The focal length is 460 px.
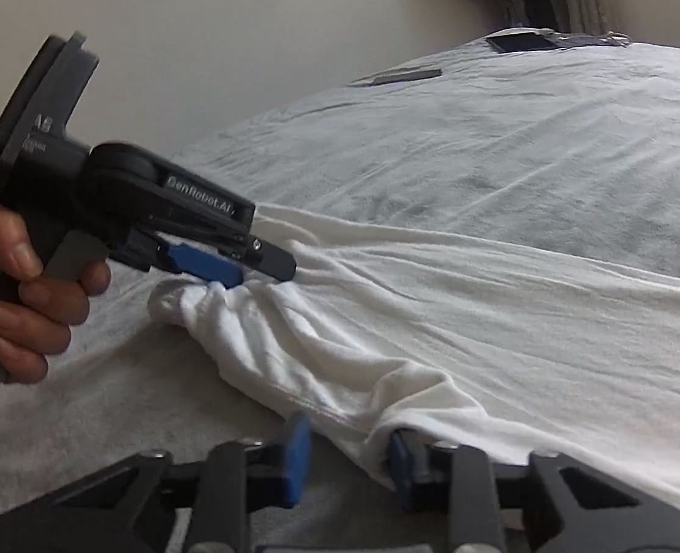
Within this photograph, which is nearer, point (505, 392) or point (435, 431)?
point (435, 431)

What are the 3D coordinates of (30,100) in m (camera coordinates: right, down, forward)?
(-0.135, -0.080, 0.156)

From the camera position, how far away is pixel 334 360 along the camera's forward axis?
17.5 centimetres

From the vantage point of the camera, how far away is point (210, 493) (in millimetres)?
70

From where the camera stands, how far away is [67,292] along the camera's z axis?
0.621 feet

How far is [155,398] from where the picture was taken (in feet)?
0.768

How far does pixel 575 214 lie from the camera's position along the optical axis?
0.905 ft

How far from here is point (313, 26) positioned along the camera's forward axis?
63.48 inches

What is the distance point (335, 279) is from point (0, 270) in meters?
0.180

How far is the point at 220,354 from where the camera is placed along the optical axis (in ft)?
0.742

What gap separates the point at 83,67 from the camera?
178 millimetres

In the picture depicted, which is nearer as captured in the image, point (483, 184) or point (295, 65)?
point (483, 184)

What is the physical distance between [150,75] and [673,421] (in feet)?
5.272

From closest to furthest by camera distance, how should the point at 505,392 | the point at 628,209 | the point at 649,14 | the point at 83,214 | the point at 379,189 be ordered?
the point at 505,392 < the point at 83,214 < the point at 628,209 < the point at 379,189 < the point at 649,14

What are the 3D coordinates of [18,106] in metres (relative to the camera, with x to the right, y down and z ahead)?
(-0.140, -0.078, 0.154)

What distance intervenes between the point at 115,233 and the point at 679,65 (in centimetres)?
100.8

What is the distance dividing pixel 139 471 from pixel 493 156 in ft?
1.309

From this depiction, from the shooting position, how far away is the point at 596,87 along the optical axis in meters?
0.576

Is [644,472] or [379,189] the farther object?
[379,189]

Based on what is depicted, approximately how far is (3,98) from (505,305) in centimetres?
153.3

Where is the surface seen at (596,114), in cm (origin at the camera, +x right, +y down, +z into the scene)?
(30.0, -19.8, 45.5)

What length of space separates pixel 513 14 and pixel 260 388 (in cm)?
249.1

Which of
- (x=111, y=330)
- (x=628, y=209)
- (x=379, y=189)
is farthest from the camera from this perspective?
(x=379, y=189)
